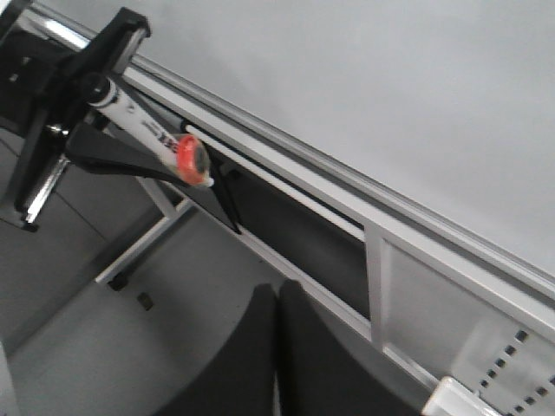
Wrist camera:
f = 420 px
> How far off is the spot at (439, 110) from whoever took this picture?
It's 9.2 inches away.
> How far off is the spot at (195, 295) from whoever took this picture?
It's 47.5 inches away.
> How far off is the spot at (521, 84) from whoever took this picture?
It's 7.5 inches away.
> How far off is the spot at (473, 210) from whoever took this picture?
It's 10.7 inches away.
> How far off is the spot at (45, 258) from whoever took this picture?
It's 43.0 inches away.
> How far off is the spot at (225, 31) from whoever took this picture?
It's 13.0 inches away.
